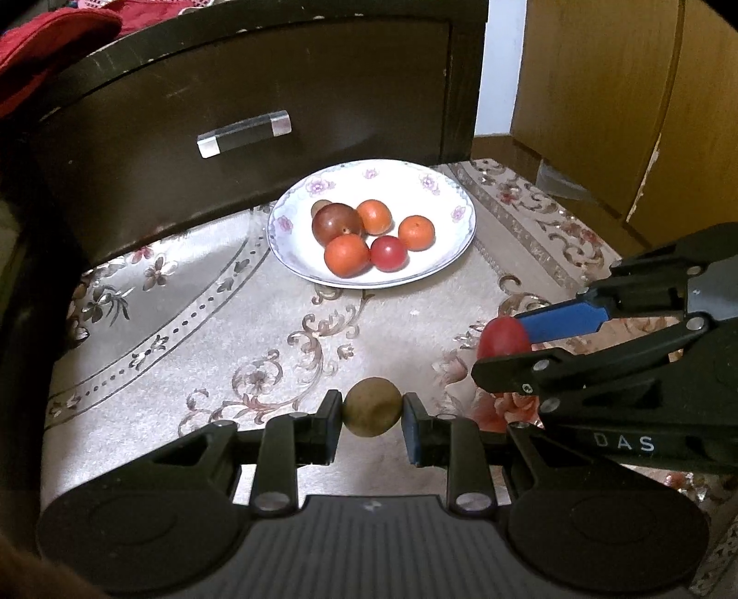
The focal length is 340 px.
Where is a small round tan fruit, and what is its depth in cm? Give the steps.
Pixel: (372, 404)
Edge pixels: (349, 430), (393, 385)
Size in pixels = √((393 − 349)² + (430 − 385)²) = 63 px
True size ≈ 2.7 cm
Distance from the camera = focal length × true size / size in pixels = 340 × 2.7 / 63 = 14.6 cm
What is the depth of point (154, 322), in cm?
25.8
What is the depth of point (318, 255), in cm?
28.5
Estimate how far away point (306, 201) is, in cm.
31.8
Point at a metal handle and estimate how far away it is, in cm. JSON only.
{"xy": [267, 126], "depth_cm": 26.8}
